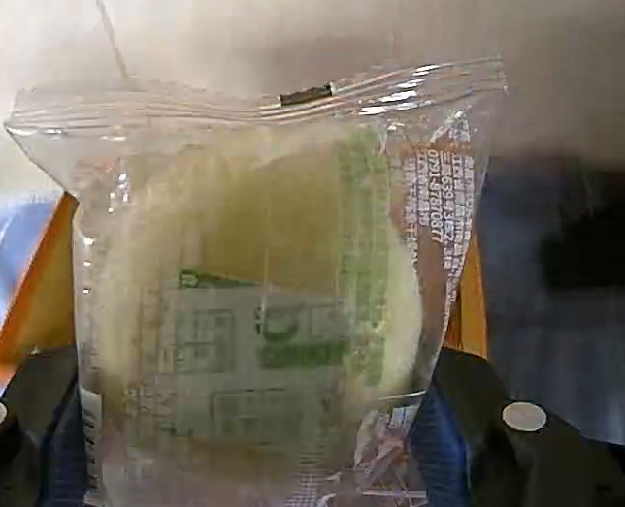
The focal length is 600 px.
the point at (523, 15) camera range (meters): 0.400
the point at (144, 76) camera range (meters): 0.475
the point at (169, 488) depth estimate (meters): 0.091
